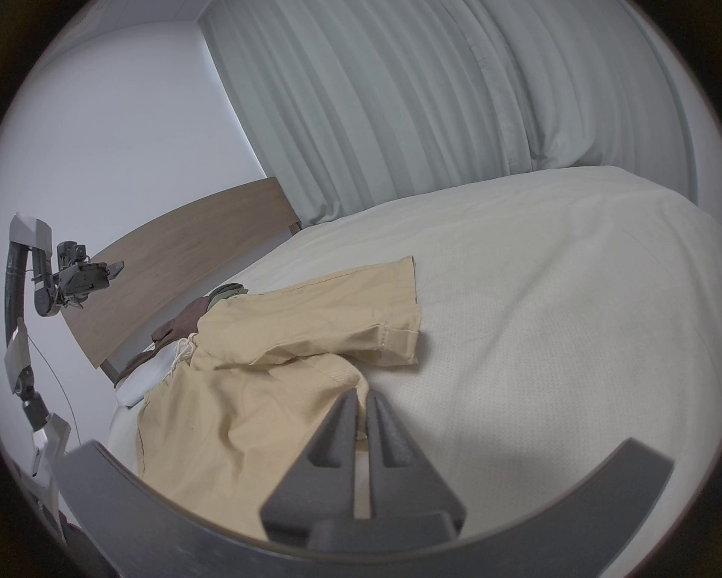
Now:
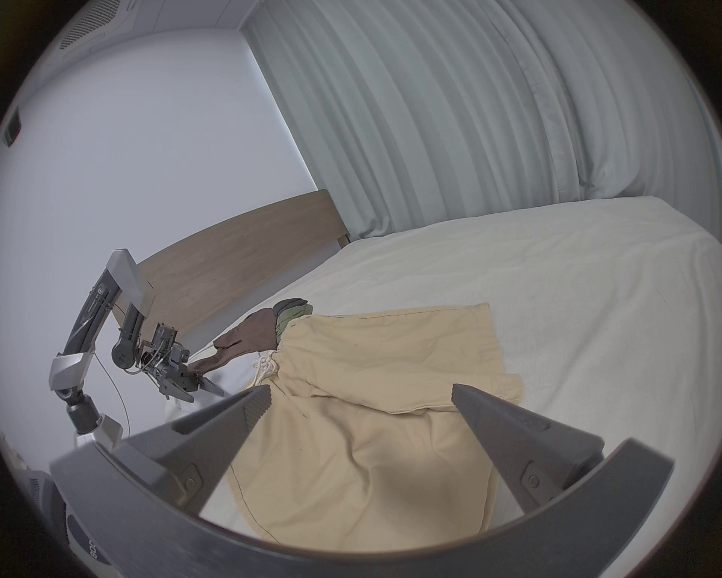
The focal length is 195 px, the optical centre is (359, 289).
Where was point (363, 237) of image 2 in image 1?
[314, 223]
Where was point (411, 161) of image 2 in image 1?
[357, 141]
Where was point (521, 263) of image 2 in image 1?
[459, 221]
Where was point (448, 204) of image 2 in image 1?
[397, 182]
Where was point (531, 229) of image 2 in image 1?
[476, 195]
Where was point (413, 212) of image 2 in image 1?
[362, 194]
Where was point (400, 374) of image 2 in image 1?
[271, 328]
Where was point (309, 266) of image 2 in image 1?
[258, 256]
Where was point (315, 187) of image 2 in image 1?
[264, 175]
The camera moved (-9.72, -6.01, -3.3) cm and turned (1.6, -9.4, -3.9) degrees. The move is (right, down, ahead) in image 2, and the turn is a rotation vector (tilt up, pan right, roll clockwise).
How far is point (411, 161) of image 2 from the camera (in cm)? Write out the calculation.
Match in image 1: (357, 141)
Lens distortion: too large to triangulate
Depth: about 96.2 cm
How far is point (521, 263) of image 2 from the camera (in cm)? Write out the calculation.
Match in image 1: (459, 221)
Lens distortion: too large to triangulate
Depth: about 37.6 cm
